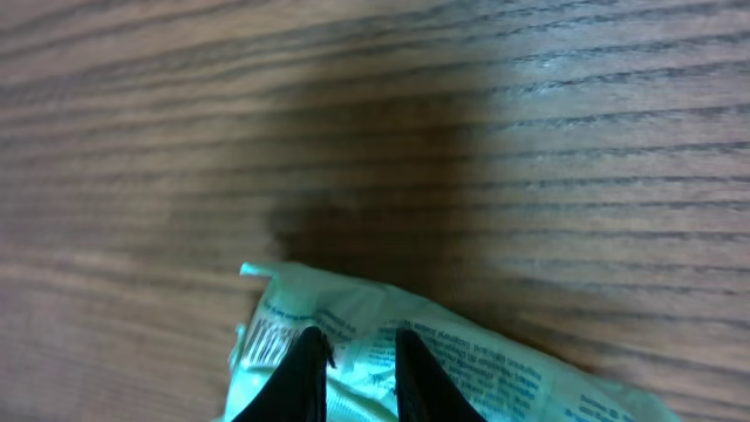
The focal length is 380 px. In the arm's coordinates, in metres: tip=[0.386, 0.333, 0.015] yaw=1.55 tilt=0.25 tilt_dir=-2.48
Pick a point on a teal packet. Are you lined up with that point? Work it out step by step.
Teal packet: at (519, 386)
Where the gripper would land: (370, 348)
Gap right in the picture ≈ 0.038 m
Gap up in the picture ≈ -0.011 m
Picture right, in the arm's axes = (cos(yaw), sin(yaw)) = (cos(1.55), sin(1.55)) = (0.021, 1.000)
Picture up, in the arm's axes = (-sin(yaw), cos(yaw)) = (-1.000, 0.021)
Move = gap right * picture right + gap up * picture up = 0.038 * (0.021, 1.000) + (-0.011) * (-1.000, 0.021) = (0.012, 0.038) m
New position = tip + move = (0.386, 0.333) + (0.012, 0.038) = (0.398, 0.371) m
Distance to move = sqrt(0.012^2 + 0.038^2) = 0.040 m
Lined up (within 0.02 m)? 0.040 >= 0.02, so no
